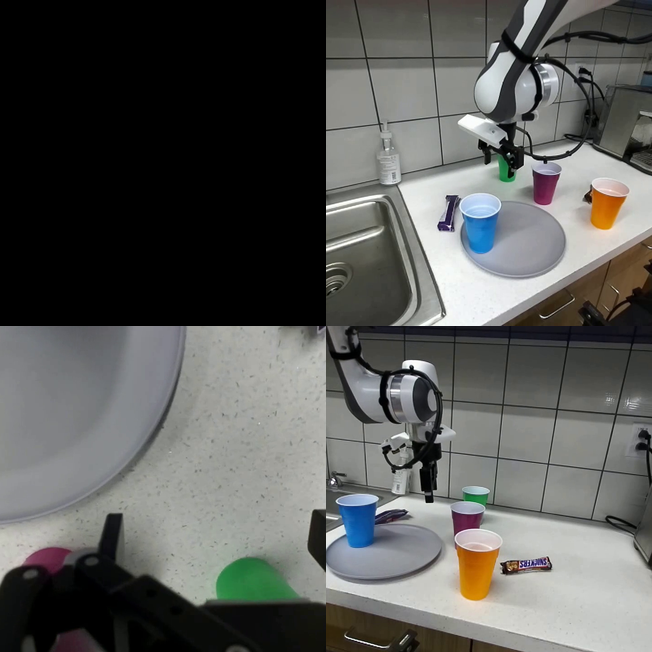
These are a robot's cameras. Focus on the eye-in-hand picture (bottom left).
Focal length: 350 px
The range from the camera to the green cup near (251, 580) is 290 millimeters.
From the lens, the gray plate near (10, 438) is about 233 millimeters away.
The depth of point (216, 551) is 308 millimeters.
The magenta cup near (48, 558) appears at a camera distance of 264 millimeters.
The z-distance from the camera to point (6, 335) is 207 millimeters.
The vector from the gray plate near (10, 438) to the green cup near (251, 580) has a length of 216 millimeters.
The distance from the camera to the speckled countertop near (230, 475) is 278 millimeters.
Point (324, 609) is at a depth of 92 millimeters.
